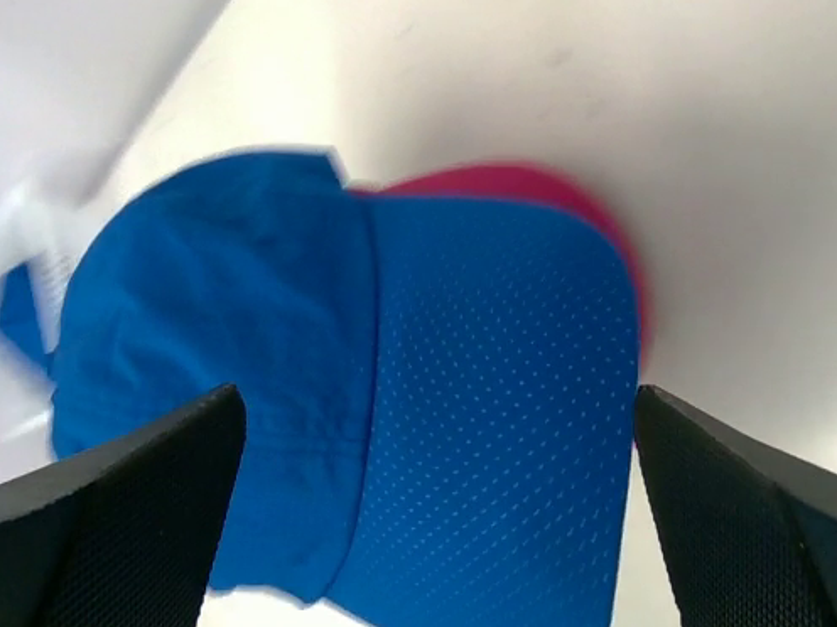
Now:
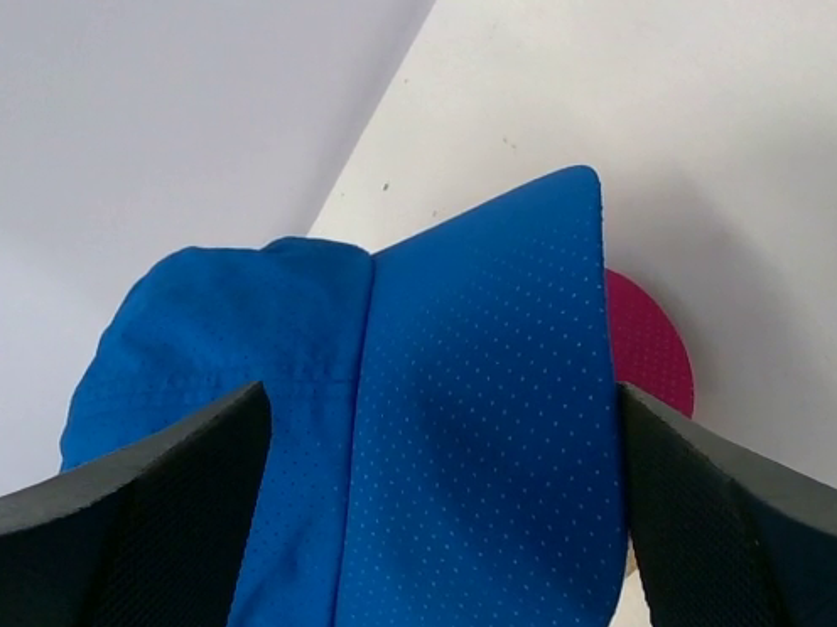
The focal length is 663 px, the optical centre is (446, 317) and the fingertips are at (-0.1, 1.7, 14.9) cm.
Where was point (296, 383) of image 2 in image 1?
[309, 439]
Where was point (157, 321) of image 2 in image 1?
[151, 335]
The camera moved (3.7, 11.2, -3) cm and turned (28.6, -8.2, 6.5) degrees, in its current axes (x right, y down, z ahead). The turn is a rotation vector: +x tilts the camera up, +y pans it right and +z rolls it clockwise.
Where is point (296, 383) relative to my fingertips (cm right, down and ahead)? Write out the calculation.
In image 1: (309, 439)
Lens distortion: small
With the camera's turn undone = (309, 439) rotated by (-28.6, 8.2, -6.5) degrees = (425, 861)
Parallax in y = 861 − 383 = 478 px
Pixels from centre = 861 − 317 = 544 px
Depth = (focal length × move down − pixels from centre × move ahead) ÷ parallax = (663 × 11.2 − 544 × (-3)) ÷ 478 = (7425.6 − (-1632)) ÷ 478 = 9057.6 ÷ 478 = 18.9 cm
Right of the camera = (x − centre x) × depth ÷ focal length = (296 − 446) × 18.9 ÷ 663 = -4.3 cm
Down from the camera = (y − centre y) × depth ÷ focal length = (383 − 317) × 18.9 ÷ 663 = 1.9 cm
Offset = (right, down, depth) − fingertips = (-4.3, 1.9, 18.9) − (-0.1, 1.7, 14.9) = (-4.2, 0.2, 4.0) cm
Would the fingertips close on that exact spot? no
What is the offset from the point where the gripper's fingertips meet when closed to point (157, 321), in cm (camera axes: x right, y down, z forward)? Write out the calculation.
In image 1: (151, 335)
Lens distortion: small
With the camera's turn undone = (151, 335) rotated by (-28.6, 8.2, -6.5) degrees = (247, 725)
Parallax in y = 725 − 321 = 404 px
Pixels from centre = 725 − 317 = 408 px
Depth = (focal length × move down − pixels from centre × move ahead) ÷ parallax = (663 × 11.2 − 408 × (-3)) ÷ 404 = (7425.6 − (-1224)) ÷ 404 = 8649.6 ÷ 404 = 21.4 cm
Right of the camera = (x − centre x) × depth ÷ focal length = (157 − 446) × 21.4 ÷ 663 = -9.3 cm
Down from the camera = (y − centre y) × depth ÷ focal length = (321 − 317) × 21.4 ÷ 663 = 0.1 cm
Offset = (right, down, depth) − fingertips = (-9.3, 0.1, 21.4) − (-0.1, 1.7, 14.9) = (-9.2, -1.6, 6.5) cm
Would the fingertips close on that exact spot? no
